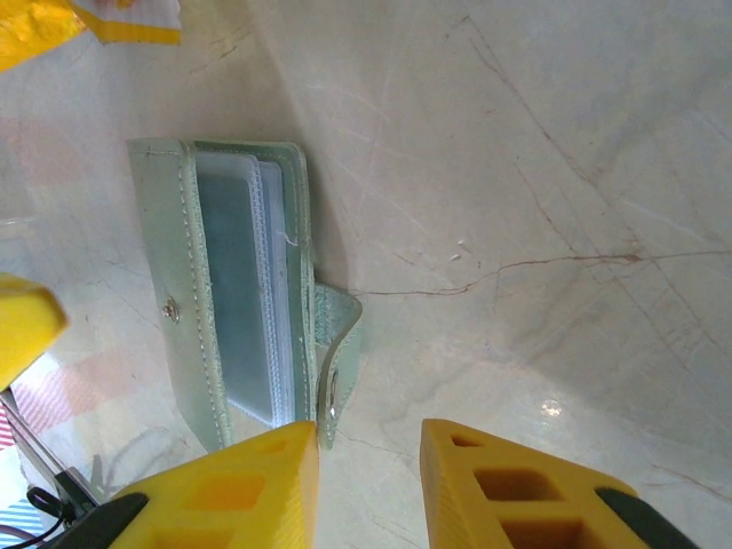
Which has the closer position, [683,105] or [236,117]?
[683,105]

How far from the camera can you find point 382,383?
0.444 ft

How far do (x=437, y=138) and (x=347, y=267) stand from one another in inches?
1.82

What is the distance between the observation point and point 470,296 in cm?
10.9

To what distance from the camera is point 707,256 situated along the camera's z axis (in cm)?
7.7

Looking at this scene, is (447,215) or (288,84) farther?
(288,84)

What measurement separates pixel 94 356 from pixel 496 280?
29.4 cm

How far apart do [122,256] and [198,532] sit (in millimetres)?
202

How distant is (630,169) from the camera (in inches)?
3.18

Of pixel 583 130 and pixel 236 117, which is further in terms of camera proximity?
pixel 236 117

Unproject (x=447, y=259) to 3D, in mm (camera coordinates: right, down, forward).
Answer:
(21, -4, 110)

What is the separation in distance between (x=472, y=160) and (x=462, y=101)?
0.042ft

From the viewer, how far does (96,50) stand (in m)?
0.19

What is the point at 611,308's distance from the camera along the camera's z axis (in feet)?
0.29

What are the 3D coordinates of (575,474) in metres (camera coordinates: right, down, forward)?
(0.032, 0.030, 0.067)

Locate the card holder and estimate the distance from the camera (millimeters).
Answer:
(173,287), 136 millimeters

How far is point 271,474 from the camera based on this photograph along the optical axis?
0.07 meters

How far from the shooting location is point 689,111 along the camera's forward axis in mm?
74
